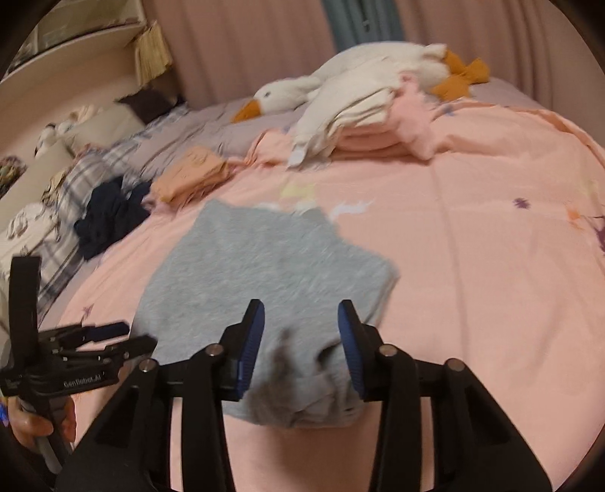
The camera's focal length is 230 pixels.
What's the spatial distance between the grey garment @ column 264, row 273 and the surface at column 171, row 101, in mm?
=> Just about 1434 mm.
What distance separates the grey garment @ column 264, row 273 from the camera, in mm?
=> About 207 mm from the camera.
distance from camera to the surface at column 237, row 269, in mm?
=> The camera is 217 mm from the surface at column 237, row 269.
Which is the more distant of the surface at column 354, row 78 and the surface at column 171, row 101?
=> It would be the surface at column 171, row 101.
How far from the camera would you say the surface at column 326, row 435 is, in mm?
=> I'd estimate 122 mm.
